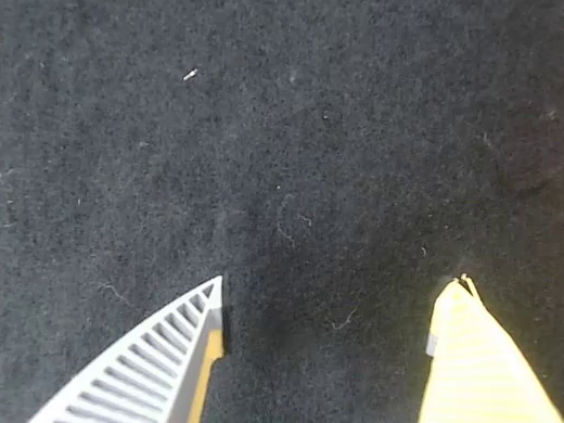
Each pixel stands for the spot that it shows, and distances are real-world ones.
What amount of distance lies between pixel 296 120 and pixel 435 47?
4.3 cm

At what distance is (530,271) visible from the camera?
14.0 cm

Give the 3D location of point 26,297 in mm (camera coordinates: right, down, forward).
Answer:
(-73, 25, 137)

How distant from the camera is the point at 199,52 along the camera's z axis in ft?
0.455

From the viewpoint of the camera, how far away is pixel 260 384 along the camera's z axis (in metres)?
0.139

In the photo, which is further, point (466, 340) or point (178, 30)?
point (178, 30)

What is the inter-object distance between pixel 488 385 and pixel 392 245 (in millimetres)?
53

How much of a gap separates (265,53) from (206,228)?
52 millimetres

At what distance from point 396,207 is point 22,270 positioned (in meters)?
0.108

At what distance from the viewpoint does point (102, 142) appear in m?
0.138

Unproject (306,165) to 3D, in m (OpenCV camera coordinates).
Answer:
(0.007, -0.013, 0.139)

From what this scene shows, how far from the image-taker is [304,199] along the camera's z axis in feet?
0.456

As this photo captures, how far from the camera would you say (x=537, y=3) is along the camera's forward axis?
141mm

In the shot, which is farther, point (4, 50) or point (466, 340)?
point (4, 50)

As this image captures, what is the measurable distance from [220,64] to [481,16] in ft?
0.240

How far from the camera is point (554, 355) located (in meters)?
0.141

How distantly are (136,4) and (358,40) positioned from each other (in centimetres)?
6.3

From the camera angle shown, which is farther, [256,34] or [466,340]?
[256,34]

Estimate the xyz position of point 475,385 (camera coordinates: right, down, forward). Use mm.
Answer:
(35, 31, 91)

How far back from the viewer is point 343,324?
0.139 meters

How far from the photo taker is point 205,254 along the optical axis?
0.138 metres
